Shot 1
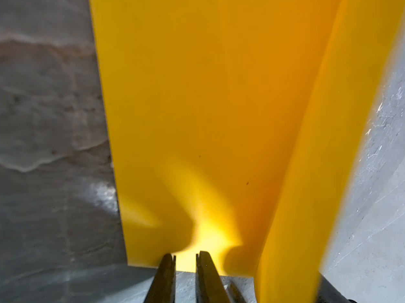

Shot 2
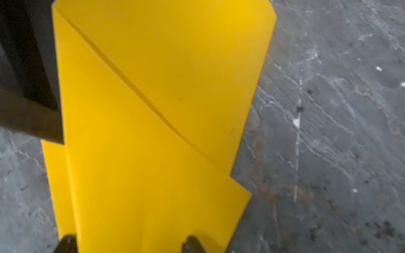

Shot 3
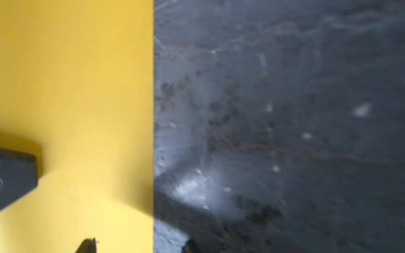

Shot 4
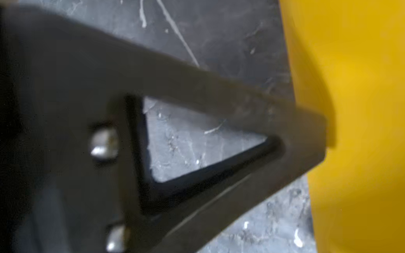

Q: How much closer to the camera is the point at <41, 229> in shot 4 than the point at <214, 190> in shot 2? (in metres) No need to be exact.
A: 0.06 meters
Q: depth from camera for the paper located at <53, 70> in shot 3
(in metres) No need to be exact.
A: ~0.09 meters
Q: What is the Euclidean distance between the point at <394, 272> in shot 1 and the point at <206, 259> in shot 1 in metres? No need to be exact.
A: ~0.76 meters
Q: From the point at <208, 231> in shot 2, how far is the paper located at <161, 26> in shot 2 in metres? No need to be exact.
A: ~0.08 meters
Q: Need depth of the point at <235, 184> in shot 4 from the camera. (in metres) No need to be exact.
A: ~0.07 meters
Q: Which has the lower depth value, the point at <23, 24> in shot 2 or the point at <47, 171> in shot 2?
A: the point at <23, 24> in shot 2
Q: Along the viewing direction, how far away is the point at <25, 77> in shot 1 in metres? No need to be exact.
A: ~0.04 meters
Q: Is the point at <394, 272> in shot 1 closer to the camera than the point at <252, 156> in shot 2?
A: no
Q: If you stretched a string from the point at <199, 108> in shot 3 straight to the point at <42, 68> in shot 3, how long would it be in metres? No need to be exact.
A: ~0.07 meters
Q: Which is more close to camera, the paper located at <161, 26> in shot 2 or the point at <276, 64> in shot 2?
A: the paper located at <161, 26> in shot 2
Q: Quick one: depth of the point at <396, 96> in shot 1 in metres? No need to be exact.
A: ~0.24 meters
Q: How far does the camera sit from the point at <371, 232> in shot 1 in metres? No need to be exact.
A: ~0.65 meters
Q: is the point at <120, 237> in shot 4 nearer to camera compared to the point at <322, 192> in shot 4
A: yes
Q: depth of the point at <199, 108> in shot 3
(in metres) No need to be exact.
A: ~0.08 meters
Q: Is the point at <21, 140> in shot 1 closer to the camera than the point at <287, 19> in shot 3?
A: yes
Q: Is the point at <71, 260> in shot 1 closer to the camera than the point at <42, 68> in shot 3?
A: yes
